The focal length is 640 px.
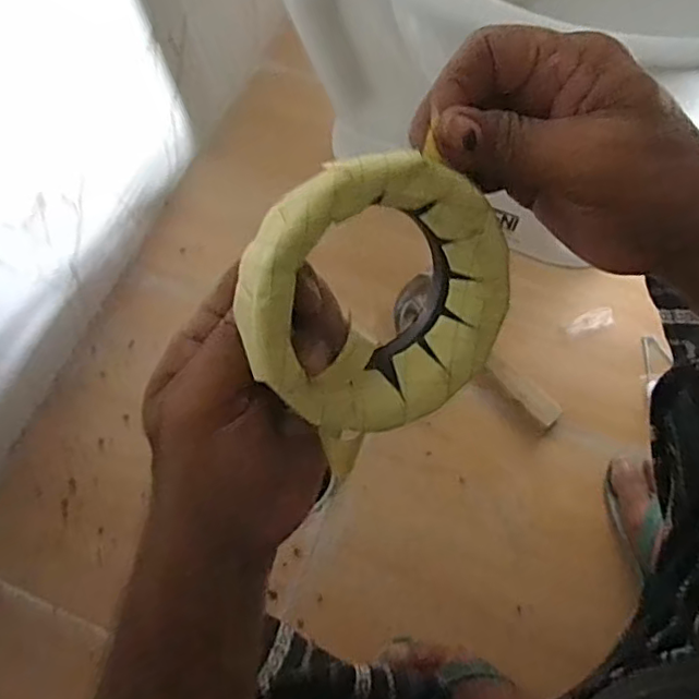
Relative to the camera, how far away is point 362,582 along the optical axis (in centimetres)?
75.1

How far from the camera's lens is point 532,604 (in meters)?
0.716

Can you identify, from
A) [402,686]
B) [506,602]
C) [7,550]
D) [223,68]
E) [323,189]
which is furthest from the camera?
[223,68]

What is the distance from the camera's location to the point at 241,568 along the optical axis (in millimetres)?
302

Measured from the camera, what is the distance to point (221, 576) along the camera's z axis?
0.973ft

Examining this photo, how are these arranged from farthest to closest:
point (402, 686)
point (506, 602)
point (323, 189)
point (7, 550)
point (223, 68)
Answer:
1. point (223, 68)
2. point (7, 550)
3. point (506, 602)
4. point (402, 686)
5. point (323, 189)

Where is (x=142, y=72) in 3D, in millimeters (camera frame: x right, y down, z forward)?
(-253, -342, 792)

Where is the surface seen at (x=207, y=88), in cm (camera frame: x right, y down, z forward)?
(-20.7, -38.6, 94.2)

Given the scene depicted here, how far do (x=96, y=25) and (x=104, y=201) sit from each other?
0.209 metres

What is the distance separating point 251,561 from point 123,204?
678 millimetres

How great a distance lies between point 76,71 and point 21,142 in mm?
104

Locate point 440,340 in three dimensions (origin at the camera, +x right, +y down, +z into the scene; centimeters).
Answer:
(4.2, -0.5, 29.4)

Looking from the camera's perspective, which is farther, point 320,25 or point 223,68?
point 223,68

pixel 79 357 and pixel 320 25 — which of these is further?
pixel 79 357

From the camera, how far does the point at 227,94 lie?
96.4 centimetres

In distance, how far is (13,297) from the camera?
2.446 ft

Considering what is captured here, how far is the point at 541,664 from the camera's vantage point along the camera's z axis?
2.277 ft

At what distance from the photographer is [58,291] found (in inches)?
31.73

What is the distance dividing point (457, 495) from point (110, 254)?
0.545m

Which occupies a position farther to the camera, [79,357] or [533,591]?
[79,357]

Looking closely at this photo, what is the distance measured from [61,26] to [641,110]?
641 millimetres

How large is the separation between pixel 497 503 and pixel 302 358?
1.800ft

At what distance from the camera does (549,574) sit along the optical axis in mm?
725
